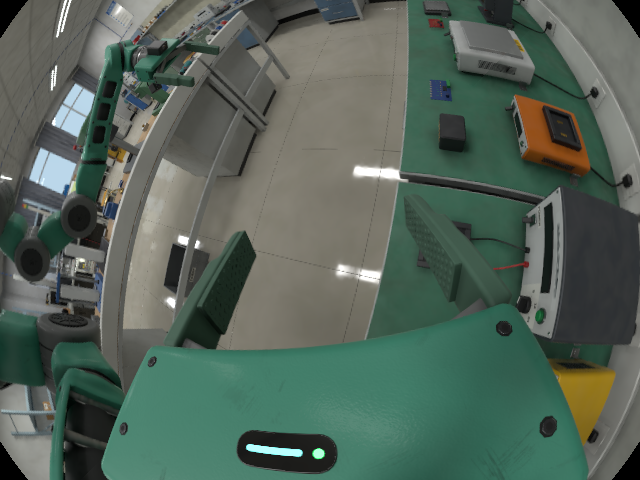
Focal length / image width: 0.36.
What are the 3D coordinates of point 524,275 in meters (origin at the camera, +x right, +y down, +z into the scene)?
(0.394, 0.068, 0.310)

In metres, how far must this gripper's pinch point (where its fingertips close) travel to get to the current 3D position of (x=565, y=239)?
0.354

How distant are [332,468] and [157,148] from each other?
1.475 m

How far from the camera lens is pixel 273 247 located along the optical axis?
1524 mm

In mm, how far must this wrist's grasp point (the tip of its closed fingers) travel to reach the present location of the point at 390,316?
346

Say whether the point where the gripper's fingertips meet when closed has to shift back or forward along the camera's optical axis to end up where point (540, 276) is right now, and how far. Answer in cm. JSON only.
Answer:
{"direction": "forward", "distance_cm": 10.3}

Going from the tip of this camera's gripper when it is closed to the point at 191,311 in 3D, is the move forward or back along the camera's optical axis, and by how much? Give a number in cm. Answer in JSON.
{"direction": "back", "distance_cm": 6.0}

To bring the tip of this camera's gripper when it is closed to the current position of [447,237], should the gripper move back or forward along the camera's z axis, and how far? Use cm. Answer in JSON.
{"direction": "back", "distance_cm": 6.0}

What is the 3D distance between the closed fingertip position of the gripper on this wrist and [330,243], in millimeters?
1228

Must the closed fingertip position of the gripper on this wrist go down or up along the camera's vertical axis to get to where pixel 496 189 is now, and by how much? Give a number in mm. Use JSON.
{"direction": "up", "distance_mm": 104}

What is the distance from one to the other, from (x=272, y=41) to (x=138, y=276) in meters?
3.759

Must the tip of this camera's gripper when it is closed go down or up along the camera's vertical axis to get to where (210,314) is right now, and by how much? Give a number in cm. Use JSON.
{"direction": "down", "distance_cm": 4.3}

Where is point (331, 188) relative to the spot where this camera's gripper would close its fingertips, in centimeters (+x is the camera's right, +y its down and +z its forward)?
(7.1, -32.6, 130.5)

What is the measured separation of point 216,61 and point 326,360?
6.101 feet

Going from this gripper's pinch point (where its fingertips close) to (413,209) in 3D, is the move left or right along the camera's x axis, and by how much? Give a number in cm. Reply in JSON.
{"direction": "right", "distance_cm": 4.8}

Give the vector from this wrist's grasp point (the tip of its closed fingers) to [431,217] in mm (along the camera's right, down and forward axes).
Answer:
(51, -3, -44)

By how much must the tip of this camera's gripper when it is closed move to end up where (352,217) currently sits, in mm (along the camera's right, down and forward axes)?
(192, -127, 1208)

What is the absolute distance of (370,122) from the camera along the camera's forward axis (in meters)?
1.451

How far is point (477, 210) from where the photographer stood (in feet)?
1.289

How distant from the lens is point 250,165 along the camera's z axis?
5.908 feet
